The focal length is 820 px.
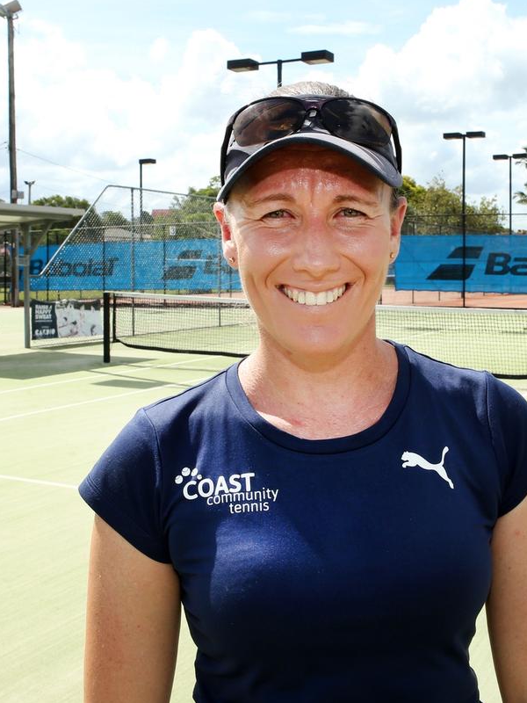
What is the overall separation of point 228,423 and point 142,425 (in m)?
0.19

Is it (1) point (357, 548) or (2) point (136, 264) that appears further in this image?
(2) point (136, 264)

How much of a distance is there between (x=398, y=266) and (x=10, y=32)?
595 inches

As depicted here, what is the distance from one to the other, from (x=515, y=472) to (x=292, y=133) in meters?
0.86

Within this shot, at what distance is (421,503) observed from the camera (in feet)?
5.42

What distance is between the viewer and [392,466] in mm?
1685

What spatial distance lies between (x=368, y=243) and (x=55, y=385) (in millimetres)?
12265

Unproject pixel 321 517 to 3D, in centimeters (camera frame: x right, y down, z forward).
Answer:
(12, 33, 163)

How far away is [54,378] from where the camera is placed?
14299 millimetres

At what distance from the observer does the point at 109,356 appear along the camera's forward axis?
16.5 metres

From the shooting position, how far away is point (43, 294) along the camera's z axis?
37035 mm

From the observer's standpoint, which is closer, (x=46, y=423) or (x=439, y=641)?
(x=439, y=641)

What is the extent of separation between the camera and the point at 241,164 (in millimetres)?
1736

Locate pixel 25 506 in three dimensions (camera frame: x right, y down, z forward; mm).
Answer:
(-1969, 1285, 6771)

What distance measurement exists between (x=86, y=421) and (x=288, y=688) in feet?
29.5

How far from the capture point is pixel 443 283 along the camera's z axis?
2873cm

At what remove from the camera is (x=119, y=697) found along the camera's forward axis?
1707mm

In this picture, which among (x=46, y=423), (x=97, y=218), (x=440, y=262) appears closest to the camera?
(x=46, y=423)

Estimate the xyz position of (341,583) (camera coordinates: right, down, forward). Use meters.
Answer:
(0.15, 0.45, 1.58)

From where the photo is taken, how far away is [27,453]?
8608 millimetres

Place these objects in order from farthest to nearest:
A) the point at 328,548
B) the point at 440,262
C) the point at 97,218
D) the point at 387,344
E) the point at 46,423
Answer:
1. the point at 440,262
2. the point at 97,218
3. the point at 46,423
4. the point at 387,344
5. the point at 328,548

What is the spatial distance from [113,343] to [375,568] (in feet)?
61.7

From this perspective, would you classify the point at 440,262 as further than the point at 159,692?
Yes
